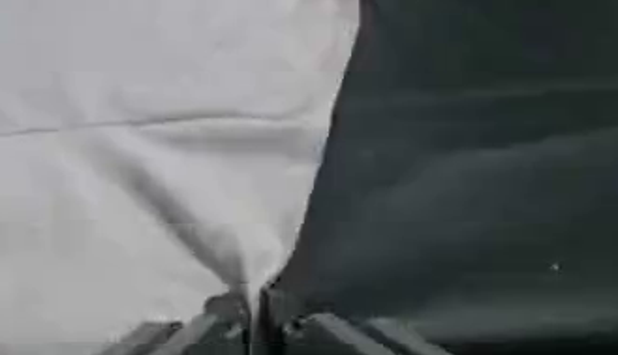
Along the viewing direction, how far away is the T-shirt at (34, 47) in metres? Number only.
0.31
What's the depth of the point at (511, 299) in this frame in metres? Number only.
0.24
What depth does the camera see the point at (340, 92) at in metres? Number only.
0.32
